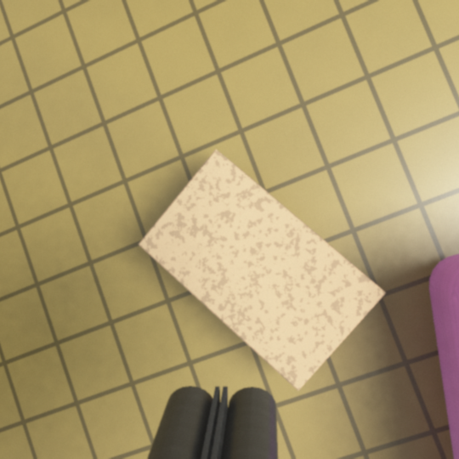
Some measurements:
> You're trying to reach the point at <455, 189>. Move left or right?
Right.
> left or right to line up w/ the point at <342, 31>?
Right.
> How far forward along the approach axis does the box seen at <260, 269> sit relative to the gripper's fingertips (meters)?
0.105 meters.
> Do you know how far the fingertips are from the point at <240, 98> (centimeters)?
19.5 centimeters.
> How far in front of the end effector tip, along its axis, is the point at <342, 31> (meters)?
0.178 meters.
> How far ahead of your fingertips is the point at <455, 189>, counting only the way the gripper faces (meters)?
0.145 meters.
